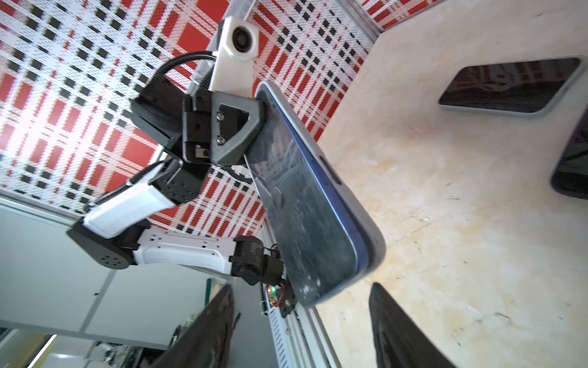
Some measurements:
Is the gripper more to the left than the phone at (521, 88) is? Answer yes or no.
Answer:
yes
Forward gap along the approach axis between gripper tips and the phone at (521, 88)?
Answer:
225 millimeters
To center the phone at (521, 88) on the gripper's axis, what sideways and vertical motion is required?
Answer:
right by 295 millimeters / up by 66 millimeters
